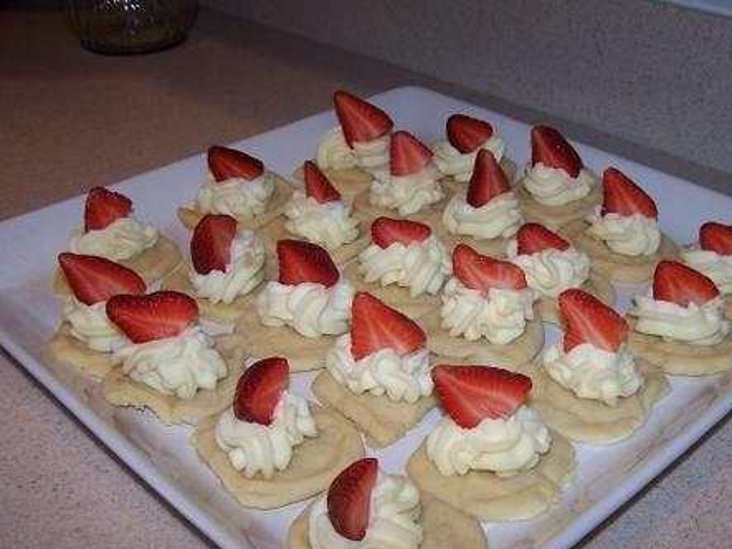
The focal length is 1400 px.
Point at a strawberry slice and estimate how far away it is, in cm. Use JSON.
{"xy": [480, 392], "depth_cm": 48.7}
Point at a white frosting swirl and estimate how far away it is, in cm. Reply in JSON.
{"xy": [489, 445], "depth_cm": 48.5}
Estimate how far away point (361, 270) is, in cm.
61.8
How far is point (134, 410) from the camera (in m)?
0.528
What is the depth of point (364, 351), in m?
0.532
